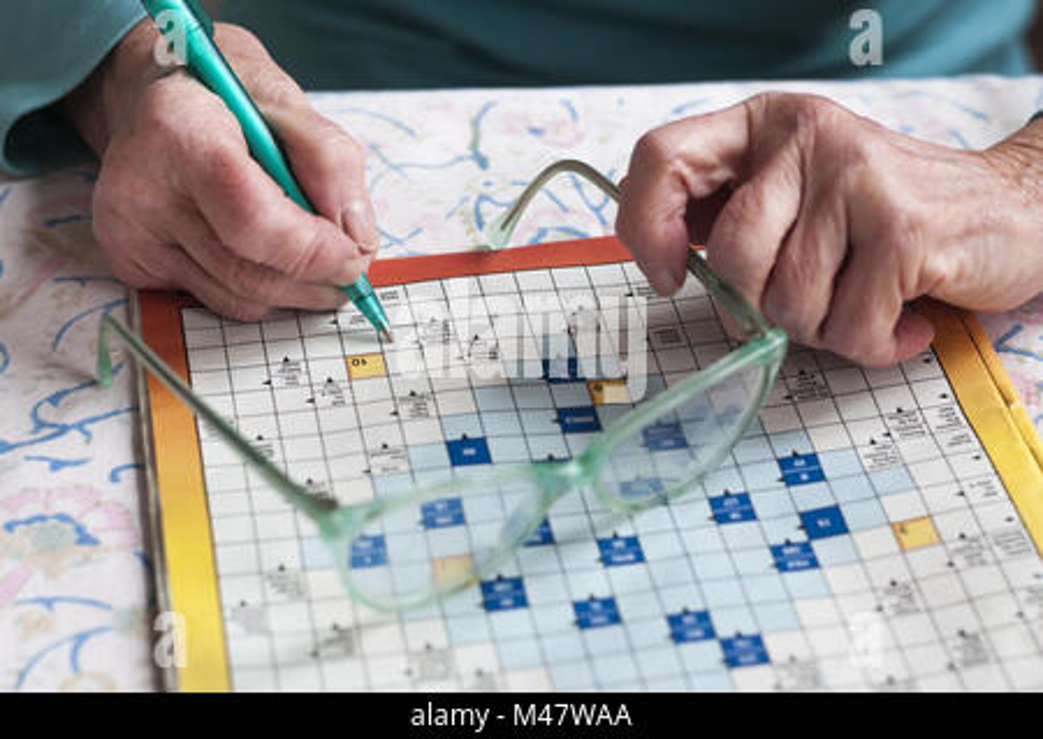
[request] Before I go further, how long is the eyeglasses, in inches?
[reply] 5.1
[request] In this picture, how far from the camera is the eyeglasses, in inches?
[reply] 19.4
